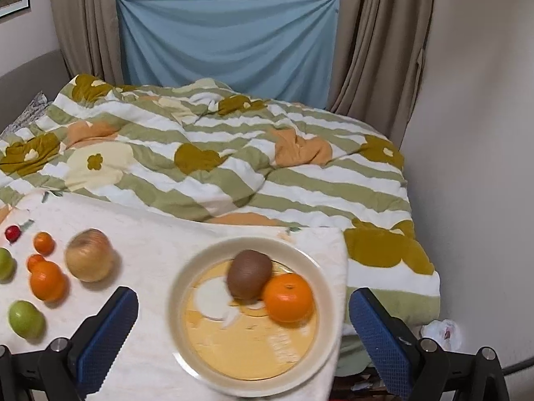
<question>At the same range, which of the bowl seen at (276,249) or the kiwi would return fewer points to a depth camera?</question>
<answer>the kiwi</answer>
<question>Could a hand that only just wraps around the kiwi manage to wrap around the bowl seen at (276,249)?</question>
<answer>no</answer>
